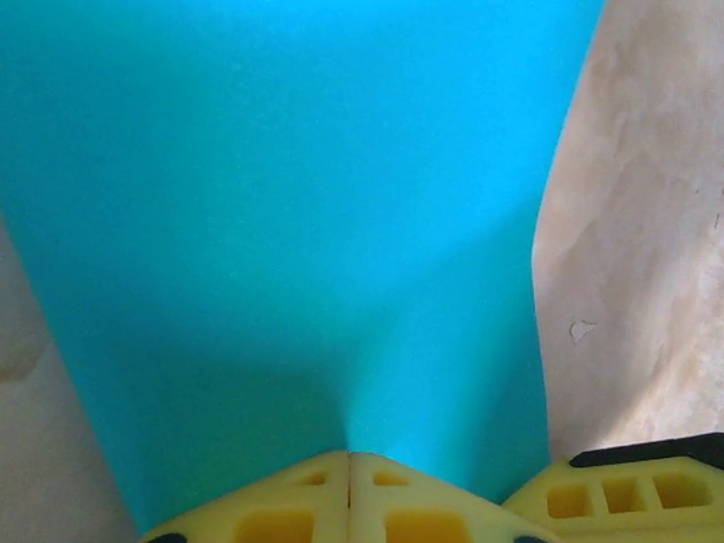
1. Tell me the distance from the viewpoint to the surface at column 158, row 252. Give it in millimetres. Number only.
62
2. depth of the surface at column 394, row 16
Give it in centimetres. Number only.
8.0
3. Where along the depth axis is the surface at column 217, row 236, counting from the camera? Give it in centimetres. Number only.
6.8
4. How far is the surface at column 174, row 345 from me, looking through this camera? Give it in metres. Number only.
0.066
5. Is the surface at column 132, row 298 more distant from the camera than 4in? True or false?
False.
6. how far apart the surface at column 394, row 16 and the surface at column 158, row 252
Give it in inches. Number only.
1.9
